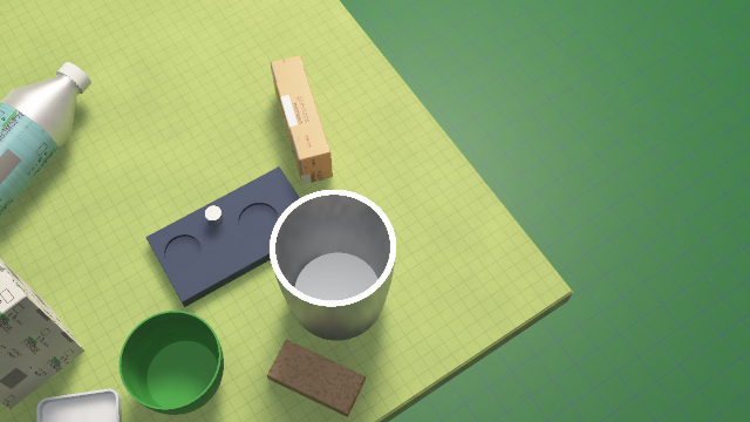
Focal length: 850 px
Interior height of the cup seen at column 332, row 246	4.2 inches
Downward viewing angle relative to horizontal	65 degrees
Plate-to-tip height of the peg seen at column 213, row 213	0.6 inches
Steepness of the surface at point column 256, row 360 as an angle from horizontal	0 degrees
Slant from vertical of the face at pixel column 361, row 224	3 degrees
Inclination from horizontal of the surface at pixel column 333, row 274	0 degrees
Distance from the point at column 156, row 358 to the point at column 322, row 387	5.8 inches
